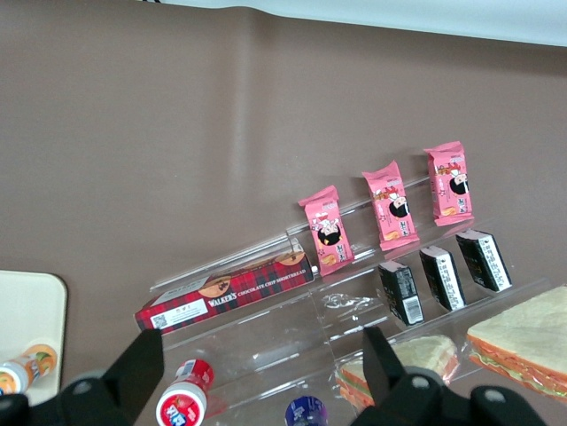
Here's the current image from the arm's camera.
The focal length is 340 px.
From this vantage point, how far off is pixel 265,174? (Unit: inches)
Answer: 21.9 in
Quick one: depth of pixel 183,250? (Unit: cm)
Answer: 55.2 cm
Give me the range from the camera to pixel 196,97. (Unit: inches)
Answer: 21.6 in
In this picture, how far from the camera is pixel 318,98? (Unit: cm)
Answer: 55.7 cm
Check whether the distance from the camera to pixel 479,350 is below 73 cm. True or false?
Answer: true
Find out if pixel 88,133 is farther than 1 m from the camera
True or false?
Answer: false
